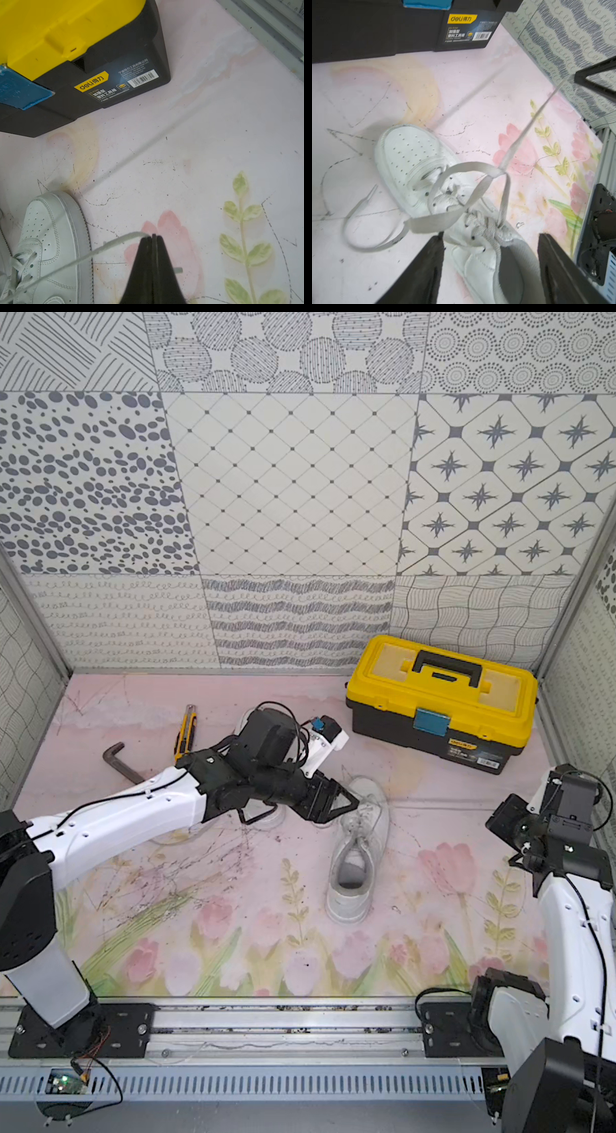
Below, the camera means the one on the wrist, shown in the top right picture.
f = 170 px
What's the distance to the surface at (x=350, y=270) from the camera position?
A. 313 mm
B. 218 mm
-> B. 218 mm
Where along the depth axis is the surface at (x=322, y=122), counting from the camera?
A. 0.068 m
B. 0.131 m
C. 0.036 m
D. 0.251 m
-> D. 0.251 m
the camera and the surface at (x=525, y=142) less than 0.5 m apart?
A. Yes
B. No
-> A. Yes
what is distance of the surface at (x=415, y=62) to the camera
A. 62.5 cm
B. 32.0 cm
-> B. 32.0 cm
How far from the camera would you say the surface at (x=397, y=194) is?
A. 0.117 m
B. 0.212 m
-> B. 0.212 m
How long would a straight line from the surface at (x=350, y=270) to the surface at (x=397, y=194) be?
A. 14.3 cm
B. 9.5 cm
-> B. 9.5 cm
